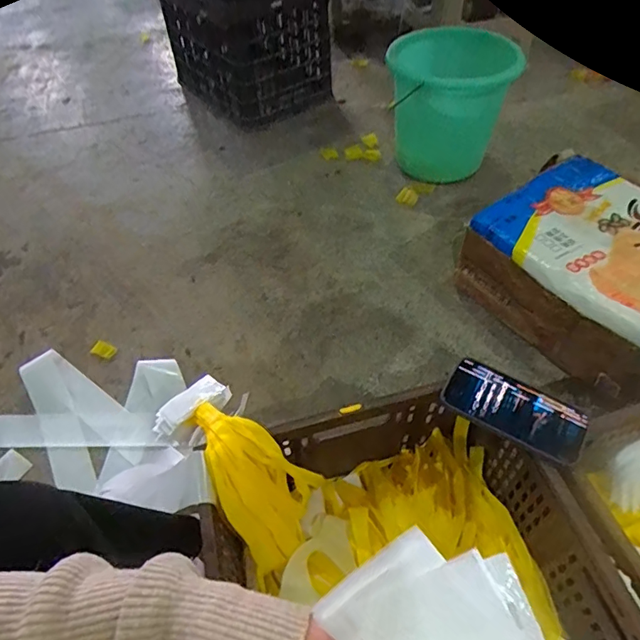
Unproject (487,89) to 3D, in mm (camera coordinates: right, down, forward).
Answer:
(375, -515, 1082)

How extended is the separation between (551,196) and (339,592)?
35.54 inches

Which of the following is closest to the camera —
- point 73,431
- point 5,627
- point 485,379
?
point 5,627

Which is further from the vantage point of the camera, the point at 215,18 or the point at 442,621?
the point at 215,18

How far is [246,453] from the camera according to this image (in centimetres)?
56.7

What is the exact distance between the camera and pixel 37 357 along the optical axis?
0.944m

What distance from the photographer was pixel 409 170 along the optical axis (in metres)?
1.243

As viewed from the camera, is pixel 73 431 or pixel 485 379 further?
pixel 73 431

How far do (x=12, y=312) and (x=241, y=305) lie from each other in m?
0.484

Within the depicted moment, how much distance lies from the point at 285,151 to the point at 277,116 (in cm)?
11.5

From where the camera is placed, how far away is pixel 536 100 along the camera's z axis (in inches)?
62.02

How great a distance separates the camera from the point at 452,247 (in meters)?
1.107

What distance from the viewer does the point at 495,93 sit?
3.590ft

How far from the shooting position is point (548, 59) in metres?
1.677

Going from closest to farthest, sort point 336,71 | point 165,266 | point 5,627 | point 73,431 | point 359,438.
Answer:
point 5,627
point 359,438
point 73,431
point 165,266
point 336,71

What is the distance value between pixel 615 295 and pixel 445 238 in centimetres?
44.0

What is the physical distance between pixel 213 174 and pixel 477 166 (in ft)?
2.315

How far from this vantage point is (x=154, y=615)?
0.697ft

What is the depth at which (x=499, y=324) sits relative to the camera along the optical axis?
0.962 m

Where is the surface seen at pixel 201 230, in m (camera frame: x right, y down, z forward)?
(-0.292, -0.219, 1.187)

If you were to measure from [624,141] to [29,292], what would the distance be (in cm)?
162.3

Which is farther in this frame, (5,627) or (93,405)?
(93,405)

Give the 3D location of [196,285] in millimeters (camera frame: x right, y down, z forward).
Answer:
(-276, -78, 1078)
